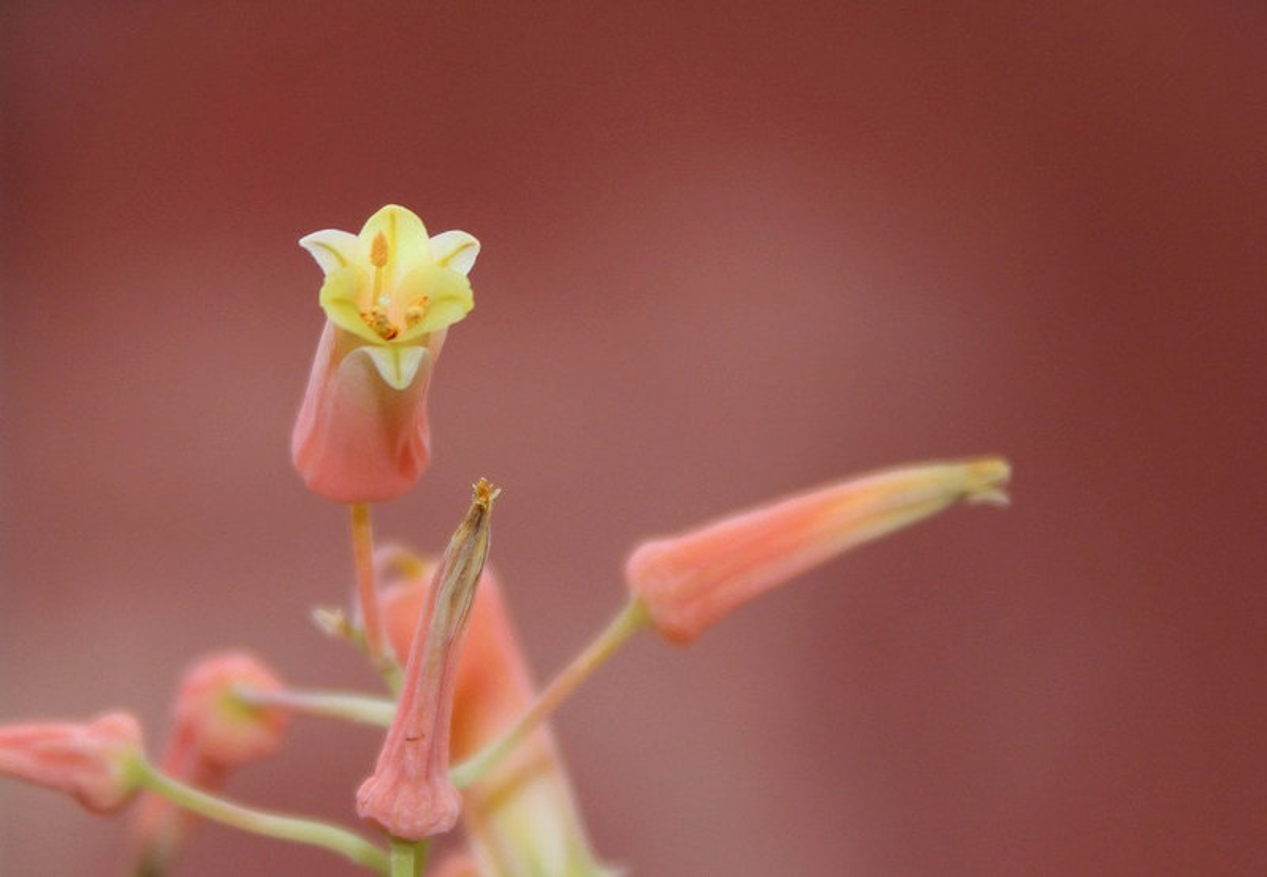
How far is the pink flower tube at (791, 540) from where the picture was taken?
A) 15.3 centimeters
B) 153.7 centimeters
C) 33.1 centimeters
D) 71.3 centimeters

A

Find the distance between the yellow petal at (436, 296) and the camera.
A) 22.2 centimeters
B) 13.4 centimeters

B

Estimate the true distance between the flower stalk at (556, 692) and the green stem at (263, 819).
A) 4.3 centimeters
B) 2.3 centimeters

B

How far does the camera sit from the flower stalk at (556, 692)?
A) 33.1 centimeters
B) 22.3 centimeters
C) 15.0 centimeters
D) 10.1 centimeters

C

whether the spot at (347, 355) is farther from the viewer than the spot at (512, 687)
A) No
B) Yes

A

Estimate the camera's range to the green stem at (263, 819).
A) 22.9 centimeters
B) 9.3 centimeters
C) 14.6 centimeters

C

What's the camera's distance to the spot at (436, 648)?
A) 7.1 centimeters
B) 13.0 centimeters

B

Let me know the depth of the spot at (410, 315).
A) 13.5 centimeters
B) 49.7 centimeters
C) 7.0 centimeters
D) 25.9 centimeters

A

